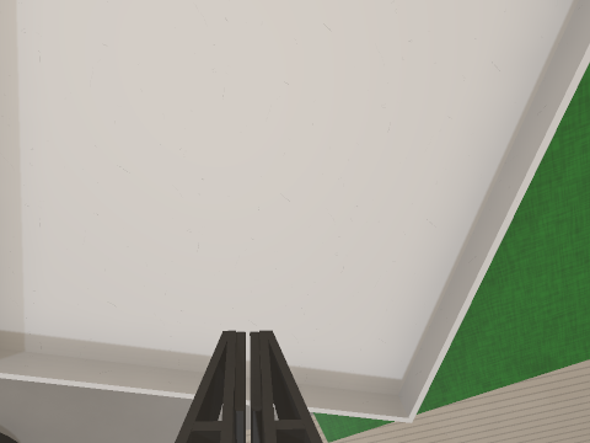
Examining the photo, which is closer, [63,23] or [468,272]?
[63,23]

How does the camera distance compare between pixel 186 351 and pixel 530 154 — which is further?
pixel 186 351

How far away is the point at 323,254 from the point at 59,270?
0.167 m

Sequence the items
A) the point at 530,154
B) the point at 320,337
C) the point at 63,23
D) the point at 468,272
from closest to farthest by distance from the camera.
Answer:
the point at 63,23 → the point at 530,154 → the point at 468,272 → the point at 320,337

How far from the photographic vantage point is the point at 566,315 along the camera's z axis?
0.325 m

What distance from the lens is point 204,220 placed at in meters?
0.253

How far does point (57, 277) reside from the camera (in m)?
0.256

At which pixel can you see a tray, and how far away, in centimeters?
(239, 181), 24.6 centimeters

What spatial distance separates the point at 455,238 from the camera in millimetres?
281

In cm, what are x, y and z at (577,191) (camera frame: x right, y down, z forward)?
(17.5, -1.9, 28.2)

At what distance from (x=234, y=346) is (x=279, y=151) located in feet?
0.521

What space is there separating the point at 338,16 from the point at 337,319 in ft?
0.620

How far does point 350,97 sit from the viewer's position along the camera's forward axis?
235 mm

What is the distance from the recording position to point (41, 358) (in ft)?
0.900

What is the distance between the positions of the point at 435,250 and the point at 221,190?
14.3 cm

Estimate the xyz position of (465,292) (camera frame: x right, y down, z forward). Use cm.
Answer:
(10.7, 4.5, 27.8)

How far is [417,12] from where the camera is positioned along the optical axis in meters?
0.221

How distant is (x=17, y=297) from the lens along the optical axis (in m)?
0.258
